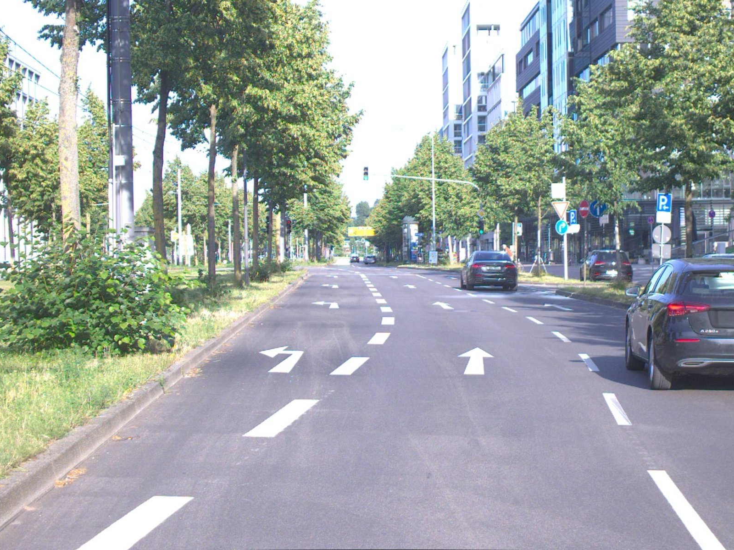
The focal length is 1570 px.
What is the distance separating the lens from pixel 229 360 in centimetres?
2102

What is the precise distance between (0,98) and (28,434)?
47.9 meters

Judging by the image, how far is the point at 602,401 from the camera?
52.8ft

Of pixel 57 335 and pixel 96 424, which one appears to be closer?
pixel 96 424

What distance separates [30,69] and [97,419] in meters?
47.1

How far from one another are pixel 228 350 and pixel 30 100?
37222 millimetres

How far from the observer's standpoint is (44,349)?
19075 millimetres

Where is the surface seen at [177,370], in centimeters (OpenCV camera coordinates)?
(-209, 105, 1737)

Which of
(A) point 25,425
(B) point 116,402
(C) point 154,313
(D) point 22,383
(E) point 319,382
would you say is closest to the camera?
(A) point 25,425

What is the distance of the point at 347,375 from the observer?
742 inches

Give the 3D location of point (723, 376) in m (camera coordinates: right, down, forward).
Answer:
(3.65, 1.03, 16.07)

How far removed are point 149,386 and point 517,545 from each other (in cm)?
769

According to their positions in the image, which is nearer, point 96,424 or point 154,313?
point 96,424

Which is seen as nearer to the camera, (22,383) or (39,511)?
(39,511)

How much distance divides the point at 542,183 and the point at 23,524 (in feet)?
200

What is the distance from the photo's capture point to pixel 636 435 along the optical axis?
43.8 feet

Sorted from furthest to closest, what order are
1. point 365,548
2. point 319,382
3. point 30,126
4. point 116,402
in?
point 30,126 → point 319,382 → point 116,402 → point 365,548

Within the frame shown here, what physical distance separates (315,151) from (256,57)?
21.5m

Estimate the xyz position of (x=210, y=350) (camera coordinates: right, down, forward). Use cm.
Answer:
(-210, 100, 2108)

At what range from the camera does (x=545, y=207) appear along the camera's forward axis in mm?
78332

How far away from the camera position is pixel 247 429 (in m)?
13.3

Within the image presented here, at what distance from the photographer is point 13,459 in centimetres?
968

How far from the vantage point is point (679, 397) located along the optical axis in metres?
16.5
